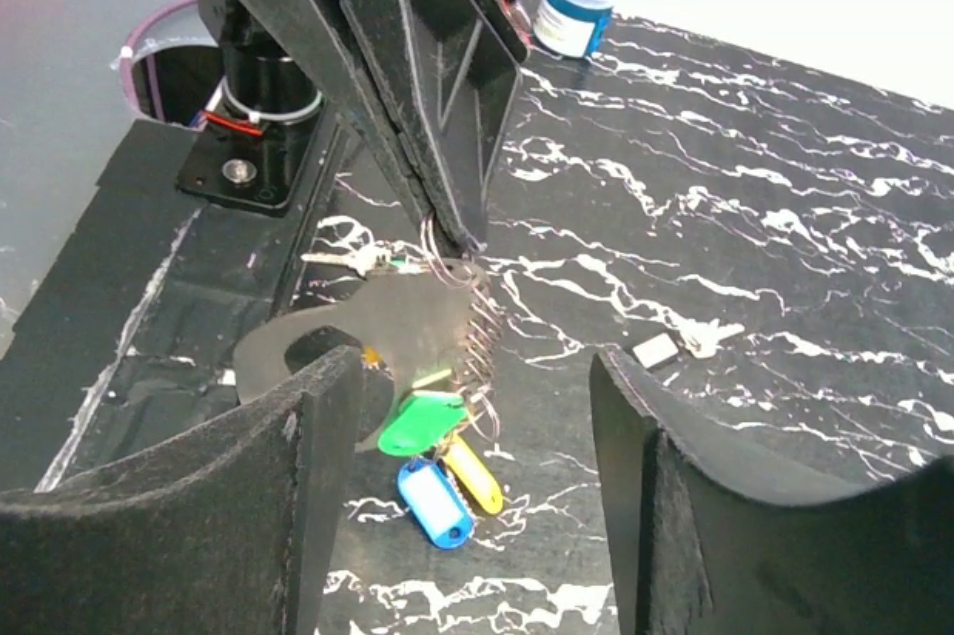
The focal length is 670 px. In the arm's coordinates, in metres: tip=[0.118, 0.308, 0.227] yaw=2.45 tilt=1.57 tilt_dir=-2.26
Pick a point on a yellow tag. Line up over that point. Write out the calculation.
Yellow tag: at (475, 475)
Where the gripper would land: (373, 606)
Offset right in the picture ≈ 0.043 m
Offset up in the picture ≈ 0.062 m
Picture right, in the arm's axes = (cos(yaw), sin(yaw)) = (cos(2.45), sin(2.45)) = (-0.770, 0.638)
Picture up, in the arm's axes = (-sin(yaw), cos(yaw)) = (-0.638, -0.770)
Move = offset right × picture right + offset up × picture up = 0.043 × (-0.770, 0.638) + 0.062 × (-0.638, -0.770) = (-0.073, -0.020) m
Target = tip + move = (0.118, 0.308) + (-0.073, -0.020) = (0.045, 0.288) m
Distance to move = √((-0.073)² + (-0.020)²) = 0.076 m
Already lined up (within 0.02 m)? 0.076 ≥ 0.02, so no
